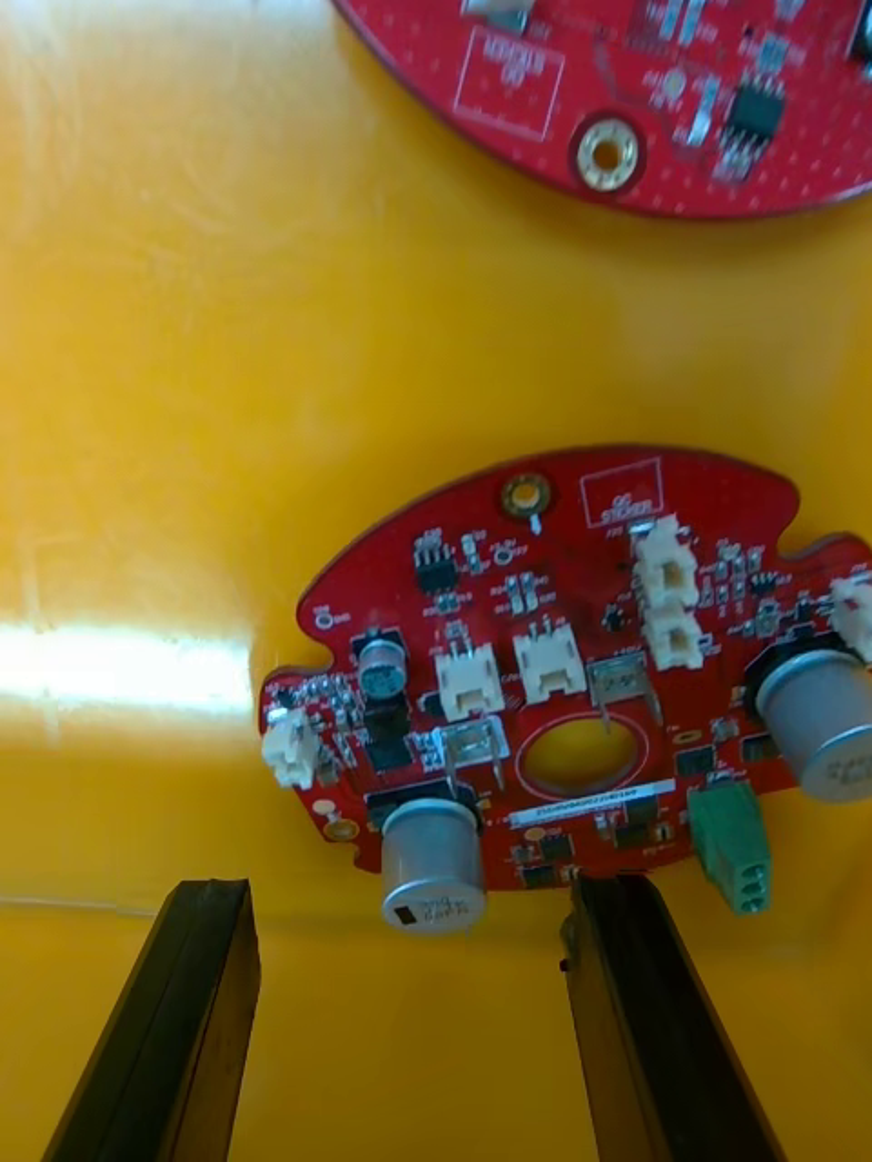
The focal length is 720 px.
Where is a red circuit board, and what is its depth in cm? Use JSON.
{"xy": [580, 558], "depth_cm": 9.2}
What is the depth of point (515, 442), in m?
0.099
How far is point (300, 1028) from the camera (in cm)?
13.2
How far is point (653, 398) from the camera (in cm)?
9.7
